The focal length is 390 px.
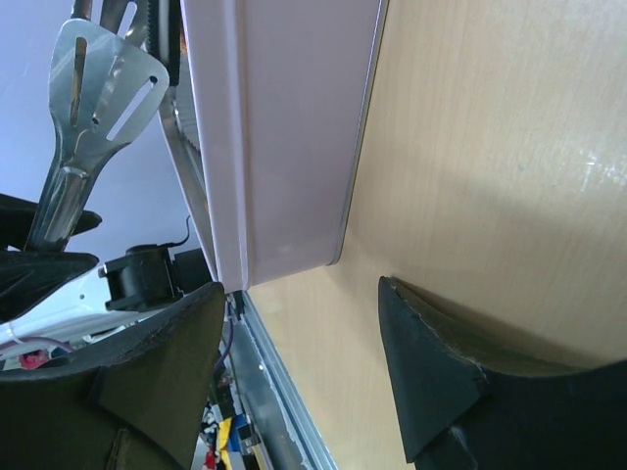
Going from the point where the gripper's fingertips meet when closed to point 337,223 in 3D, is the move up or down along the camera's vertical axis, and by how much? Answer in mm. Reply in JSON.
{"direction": "up", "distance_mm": 25}

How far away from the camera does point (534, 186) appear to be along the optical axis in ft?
0.28

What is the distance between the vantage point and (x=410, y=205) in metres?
0.13

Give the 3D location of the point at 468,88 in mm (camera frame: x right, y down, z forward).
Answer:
(38, -37, 94)

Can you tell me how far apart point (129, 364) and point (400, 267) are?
0.10 m

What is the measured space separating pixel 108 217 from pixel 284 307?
612mm

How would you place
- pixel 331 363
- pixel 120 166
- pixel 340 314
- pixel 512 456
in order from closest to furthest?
pixel 512 456 → pixel 340 314 → pixel 331 363 → pixel 120 166

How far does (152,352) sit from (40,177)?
76.1 cm

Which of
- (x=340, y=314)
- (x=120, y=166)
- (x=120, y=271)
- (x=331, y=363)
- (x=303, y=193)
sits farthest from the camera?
(x=120, y=166)

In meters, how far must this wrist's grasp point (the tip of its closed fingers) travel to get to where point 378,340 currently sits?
0.05

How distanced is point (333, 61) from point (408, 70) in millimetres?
23

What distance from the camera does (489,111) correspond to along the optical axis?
0.09 metres

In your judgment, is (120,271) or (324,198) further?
(120,271)

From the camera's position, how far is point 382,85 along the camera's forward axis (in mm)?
125

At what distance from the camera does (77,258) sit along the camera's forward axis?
27.9 centimetres

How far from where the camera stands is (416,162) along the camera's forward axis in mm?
119

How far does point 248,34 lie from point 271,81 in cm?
1.5

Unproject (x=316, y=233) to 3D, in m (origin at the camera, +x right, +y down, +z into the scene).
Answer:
(0.001, -0.002, 0.169)

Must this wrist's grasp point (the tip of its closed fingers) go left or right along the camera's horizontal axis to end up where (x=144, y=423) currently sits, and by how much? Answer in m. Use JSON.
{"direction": "left", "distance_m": 0.030}

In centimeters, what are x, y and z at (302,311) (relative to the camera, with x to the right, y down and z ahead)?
(-0.9, 5.0, 26.5)

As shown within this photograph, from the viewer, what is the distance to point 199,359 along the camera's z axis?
115 millimetres

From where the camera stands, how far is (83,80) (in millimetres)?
178

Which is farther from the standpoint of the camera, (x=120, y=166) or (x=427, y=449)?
(x=120, y=166)

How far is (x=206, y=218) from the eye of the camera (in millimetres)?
228

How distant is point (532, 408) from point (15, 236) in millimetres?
343

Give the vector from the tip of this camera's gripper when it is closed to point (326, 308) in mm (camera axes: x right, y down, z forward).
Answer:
(12, 21, 72)

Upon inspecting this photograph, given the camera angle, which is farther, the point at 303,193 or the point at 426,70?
the point at 303,193
